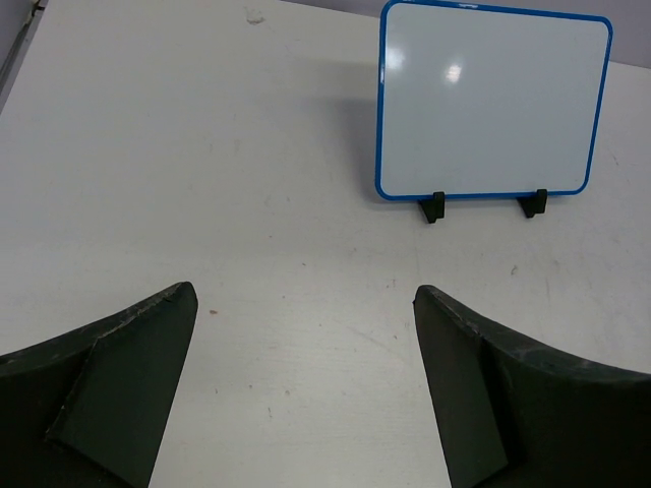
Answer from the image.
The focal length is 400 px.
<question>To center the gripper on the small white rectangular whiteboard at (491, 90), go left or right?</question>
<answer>Right, that's it.</answer>
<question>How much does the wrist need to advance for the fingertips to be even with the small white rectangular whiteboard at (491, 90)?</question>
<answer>Around 35.0 centimeters forward.</answer>
